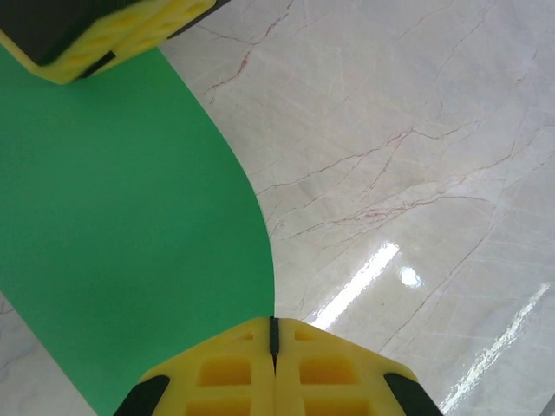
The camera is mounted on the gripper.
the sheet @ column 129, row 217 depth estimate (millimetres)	129
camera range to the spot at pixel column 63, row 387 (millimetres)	128
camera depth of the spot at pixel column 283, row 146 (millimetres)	155
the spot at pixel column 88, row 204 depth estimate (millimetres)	126
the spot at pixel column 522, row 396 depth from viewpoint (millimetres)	178
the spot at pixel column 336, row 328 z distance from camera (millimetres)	156
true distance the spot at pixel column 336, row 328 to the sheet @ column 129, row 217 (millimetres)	102
